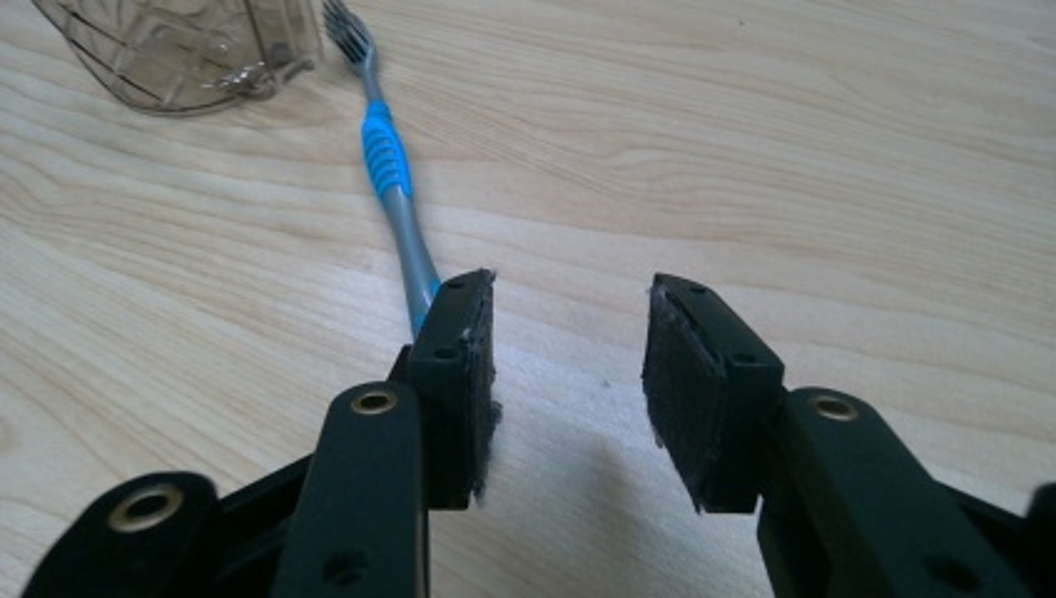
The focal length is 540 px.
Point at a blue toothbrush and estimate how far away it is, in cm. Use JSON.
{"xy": [387, 160], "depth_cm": 16.5}
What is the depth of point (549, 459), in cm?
12.5
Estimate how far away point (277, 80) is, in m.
0.189
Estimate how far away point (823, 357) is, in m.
0.141
